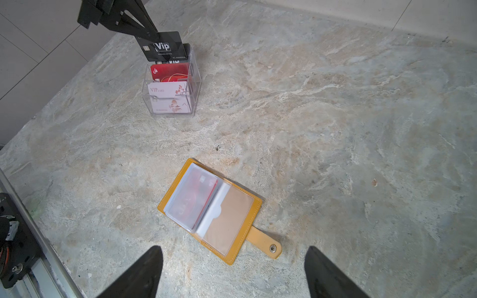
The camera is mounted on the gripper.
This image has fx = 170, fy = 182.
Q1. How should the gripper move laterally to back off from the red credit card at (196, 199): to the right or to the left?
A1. right

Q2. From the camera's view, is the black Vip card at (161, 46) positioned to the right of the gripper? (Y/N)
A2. N

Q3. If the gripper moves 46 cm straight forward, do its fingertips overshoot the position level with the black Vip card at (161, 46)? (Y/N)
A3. Y

